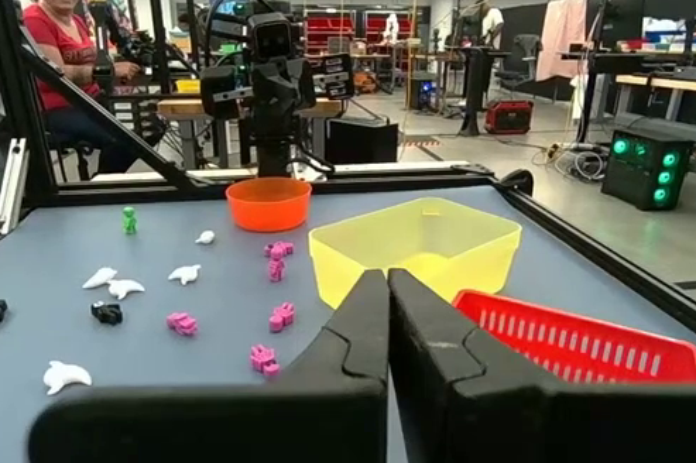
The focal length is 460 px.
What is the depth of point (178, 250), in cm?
55.4
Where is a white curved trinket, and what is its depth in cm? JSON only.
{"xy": [64, 373], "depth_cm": 33.9}
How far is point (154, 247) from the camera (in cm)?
56.4
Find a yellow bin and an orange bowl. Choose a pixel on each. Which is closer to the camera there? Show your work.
Yellow bin: at (434, 237), depth: about 51.4 cm
Orange bowl: at (283, 209), depth: about 59.3 cm
Depths: 51.4 < 59.3
Answer: yellow bin
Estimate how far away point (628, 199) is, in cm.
290.4
